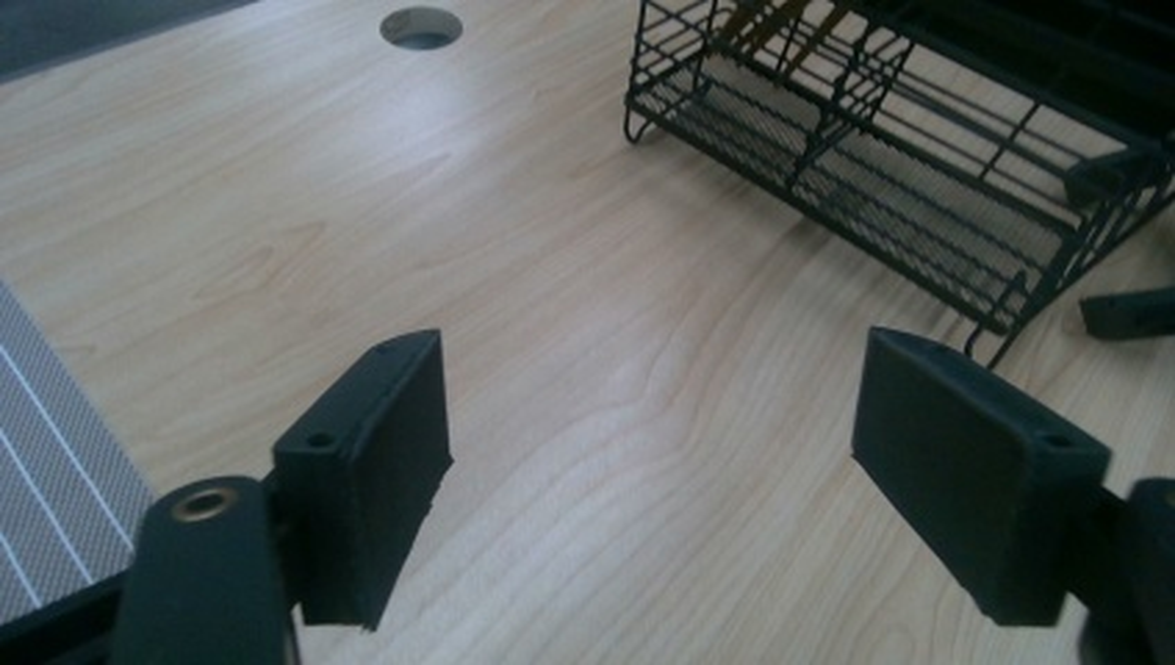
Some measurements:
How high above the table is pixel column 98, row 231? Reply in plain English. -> It's 0.0 cm up.
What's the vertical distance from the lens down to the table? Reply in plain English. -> The camera is at 20.8 cm.
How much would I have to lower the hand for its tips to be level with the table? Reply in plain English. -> The tips are 11.1 cm up.
